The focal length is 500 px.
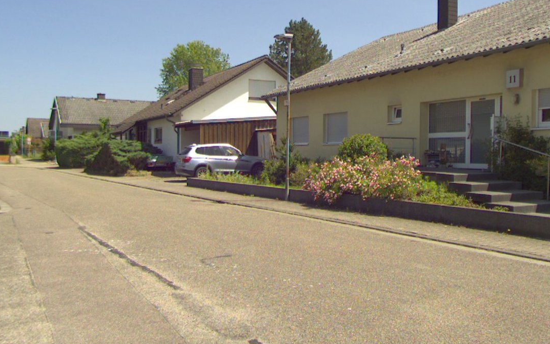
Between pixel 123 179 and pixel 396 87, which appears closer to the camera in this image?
pixel 396 87

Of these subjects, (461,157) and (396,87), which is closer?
(461,157)

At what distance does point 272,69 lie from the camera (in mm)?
31511

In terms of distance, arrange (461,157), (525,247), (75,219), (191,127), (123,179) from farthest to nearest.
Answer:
(191,127)
(123,179)
(461,157)
(75,219)
(525,247)

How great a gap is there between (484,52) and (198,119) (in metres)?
15.3

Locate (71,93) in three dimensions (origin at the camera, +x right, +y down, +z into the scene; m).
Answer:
(-23.58, -8.70, 57.03)

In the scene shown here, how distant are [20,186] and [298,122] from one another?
38.8 feet

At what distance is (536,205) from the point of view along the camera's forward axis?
10589mm

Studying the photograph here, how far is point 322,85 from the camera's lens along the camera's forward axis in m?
21.0

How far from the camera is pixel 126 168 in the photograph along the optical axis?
27.3m

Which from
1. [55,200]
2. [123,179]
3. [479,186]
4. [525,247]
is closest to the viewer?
[525,247]

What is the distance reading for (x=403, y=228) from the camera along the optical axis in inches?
388

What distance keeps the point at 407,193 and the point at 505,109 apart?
3.86 meters

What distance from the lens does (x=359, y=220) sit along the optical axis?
10.8 meters

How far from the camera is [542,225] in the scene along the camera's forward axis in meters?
9.29

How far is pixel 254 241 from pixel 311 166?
8527mm

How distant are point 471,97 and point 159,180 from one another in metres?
12.6

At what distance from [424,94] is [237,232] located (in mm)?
9766

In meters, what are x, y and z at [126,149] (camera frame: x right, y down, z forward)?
(-8.67, -1.26, 28.95)

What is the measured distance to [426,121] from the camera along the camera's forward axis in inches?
657

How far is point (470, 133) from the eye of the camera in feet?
50.0

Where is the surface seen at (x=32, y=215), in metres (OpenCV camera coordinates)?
(-5.20, 0.90, 10.56)

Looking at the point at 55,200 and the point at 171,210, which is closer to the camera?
the point at 171,210
